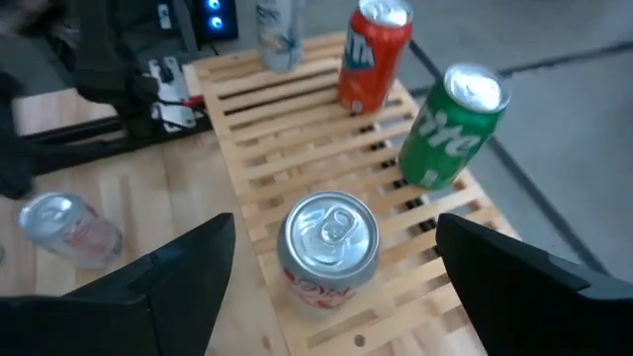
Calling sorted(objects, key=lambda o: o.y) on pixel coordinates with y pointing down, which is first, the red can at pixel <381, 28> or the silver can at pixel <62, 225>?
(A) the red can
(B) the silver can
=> (A) the red can
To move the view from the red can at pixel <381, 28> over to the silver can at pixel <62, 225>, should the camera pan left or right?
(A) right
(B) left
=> (B) left
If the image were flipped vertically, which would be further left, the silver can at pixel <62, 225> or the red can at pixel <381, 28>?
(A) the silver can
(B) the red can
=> (A) the silver can
